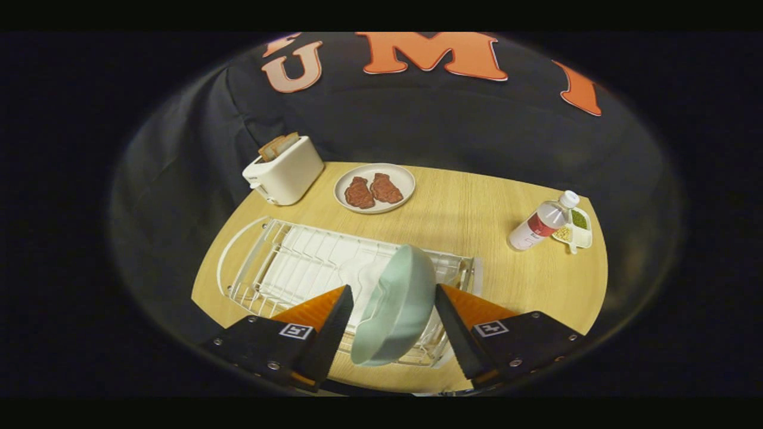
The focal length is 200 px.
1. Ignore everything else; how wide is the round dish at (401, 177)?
7.7 inches
